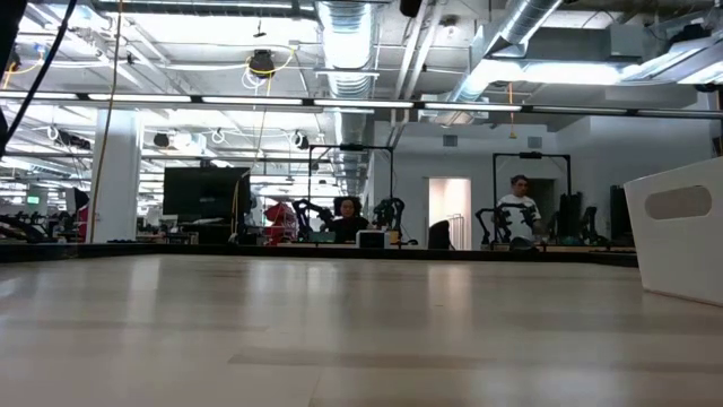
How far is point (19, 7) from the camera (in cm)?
39.5
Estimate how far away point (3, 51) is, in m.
0.39
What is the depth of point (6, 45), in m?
0.39
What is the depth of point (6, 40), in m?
0.39
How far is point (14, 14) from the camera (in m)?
0.39
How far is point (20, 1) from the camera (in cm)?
39.5
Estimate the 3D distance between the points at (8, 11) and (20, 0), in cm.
1.9
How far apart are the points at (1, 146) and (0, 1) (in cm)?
14.8
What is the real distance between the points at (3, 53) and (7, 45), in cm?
0.9
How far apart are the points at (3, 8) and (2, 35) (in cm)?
2.7
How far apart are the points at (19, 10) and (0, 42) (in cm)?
4.1
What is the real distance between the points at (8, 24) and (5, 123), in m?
0.10
